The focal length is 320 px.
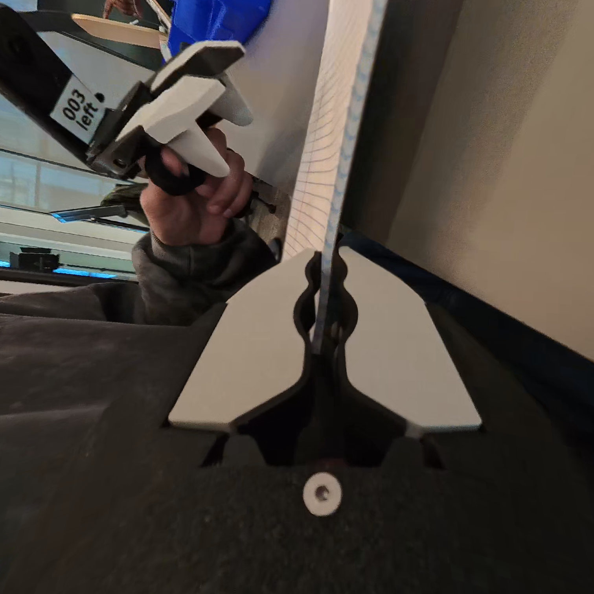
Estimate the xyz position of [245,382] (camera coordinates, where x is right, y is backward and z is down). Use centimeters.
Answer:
(-1.1, -7.4, 1.9)

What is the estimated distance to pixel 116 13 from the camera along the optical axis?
2.891 m

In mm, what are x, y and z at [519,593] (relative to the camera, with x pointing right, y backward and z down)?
(29, -40, 37)

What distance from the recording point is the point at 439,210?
11.3cm

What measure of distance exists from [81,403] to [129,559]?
214mm

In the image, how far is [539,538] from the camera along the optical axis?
0.044 metres

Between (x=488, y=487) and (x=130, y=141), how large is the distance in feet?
0.788

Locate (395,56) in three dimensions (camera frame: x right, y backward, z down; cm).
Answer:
(5.0, -14.5, -12.0)

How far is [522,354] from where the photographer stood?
0.095m

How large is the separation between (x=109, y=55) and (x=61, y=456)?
4669 millimetres

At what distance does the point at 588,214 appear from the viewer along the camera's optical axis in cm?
7.1

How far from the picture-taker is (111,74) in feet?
11.800

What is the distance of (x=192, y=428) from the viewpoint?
6.7cm

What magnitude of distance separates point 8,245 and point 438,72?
5663 millimetres

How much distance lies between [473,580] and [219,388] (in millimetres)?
53

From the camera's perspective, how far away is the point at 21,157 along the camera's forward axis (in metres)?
4.268

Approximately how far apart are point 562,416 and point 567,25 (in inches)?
4.53

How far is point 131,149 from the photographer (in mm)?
207
